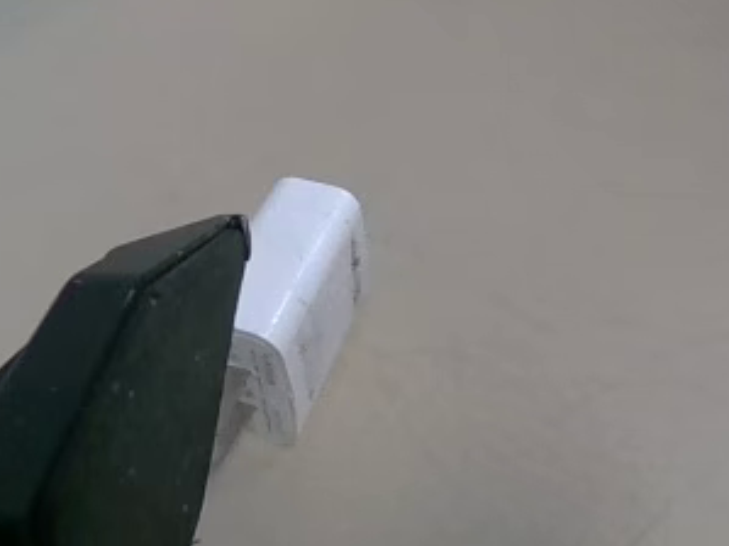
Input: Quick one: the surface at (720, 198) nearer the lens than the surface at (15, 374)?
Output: No.
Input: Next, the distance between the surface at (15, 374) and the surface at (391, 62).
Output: 26.4 cm.
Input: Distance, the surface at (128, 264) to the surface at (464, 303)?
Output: 17.3 cm.
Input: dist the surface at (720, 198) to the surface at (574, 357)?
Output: 7.4 cm.
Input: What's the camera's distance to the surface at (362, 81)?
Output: 31.4 cm.
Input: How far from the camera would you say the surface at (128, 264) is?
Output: 8.3 cm.
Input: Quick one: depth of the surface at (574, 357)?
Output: 23.7 cm.
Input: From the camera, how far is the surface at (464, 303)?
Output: 25.0 cm.
